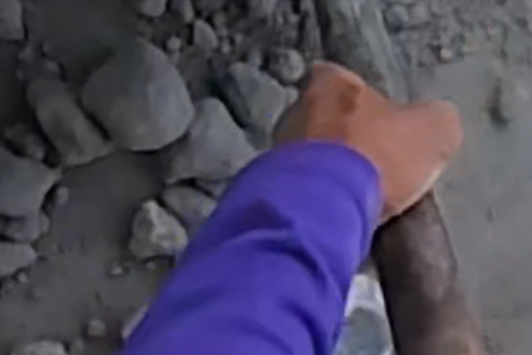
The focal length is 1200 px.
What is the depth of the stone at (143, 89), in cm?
106.5
